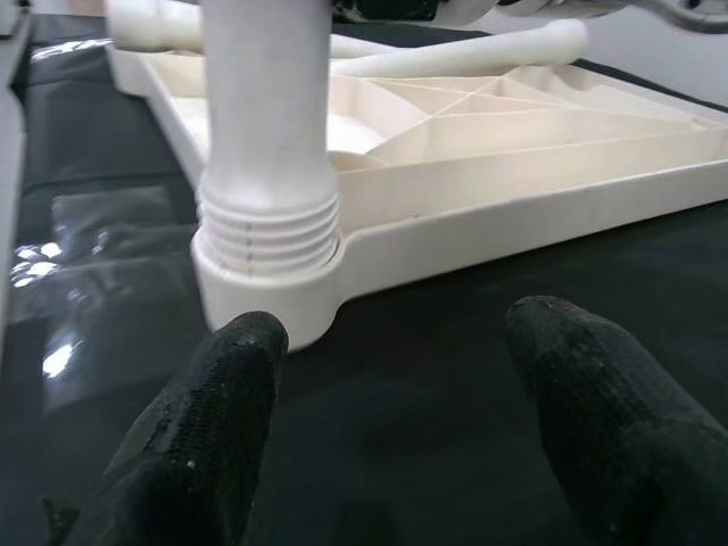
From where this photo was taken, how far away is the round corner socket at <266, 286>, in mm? 165 millimetres
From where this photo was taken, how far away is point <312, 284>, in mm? 172 millimetres
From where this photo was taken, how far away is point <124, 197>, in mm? 288 millimetres
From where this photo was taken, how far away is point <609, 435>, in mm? 64 millimetres
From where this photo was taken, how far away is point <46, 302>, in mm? 208 millimetres
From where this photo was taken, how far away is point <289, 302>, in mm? 172 millimetres
